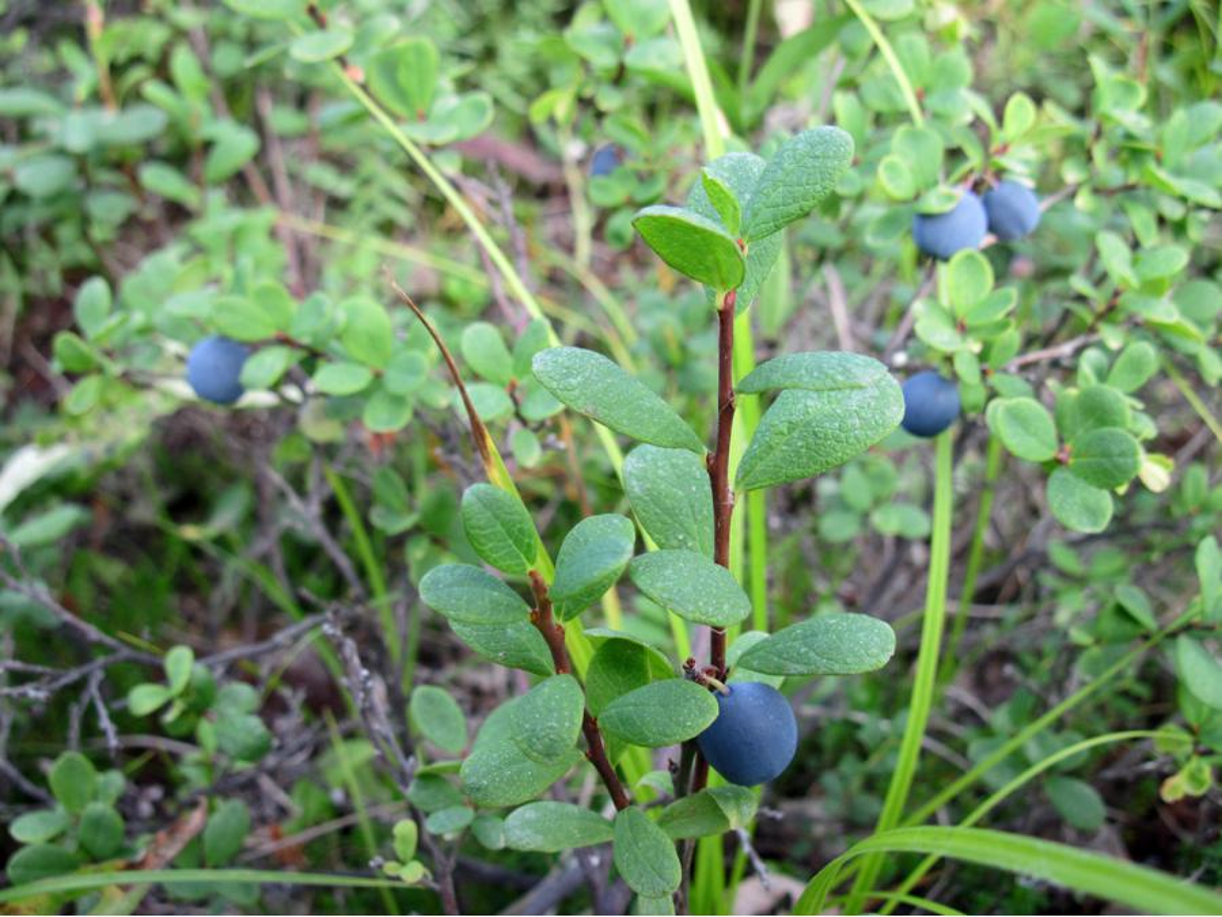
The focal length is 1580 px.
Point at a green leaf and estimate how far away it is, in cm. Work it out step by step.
Pixel: (819, 425)
Edges: (739, 466), (898, 385)
Apparent span = sqrt((898 - 739)^2 + (466 - 385)^2) = 178 px
Real span: about 1.4 cm
Depth = focal length * real span / apparent span = 1580 * 1.4 / 178 = 12.4 cm
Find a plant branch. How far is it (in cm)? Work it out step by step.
Pixel: (565, 669)
Edges: (532, 571), (622, 807)
Apparent span = sqrt((622 - 532)^2 + (807 - 571)^2) = 253 px
Real span: about 2.1 cm
Depth = focal length * real span / apparent span = 1580 * 2.1 / 253 = 13.1 cm
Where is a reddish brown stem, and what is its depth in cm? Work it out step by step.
Pixel: (723, 455)
Edges: (717, 675), (728, 292)
Apparent span = sqrt((728 - 717)^2 + (675 - 292)^2) = 383 px
Real span: about 3.1 cm
Depth = focal length * real span / apparent span = 1580 * 3.1 / 383 = 12.8 cm
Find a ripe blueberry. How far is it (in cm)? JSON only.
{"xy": [750, 734], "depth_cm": 13.0}
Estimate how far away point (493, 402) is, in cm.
17.0
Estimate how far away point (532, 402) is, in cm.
17.4
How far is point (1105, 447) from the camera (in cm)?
15.9
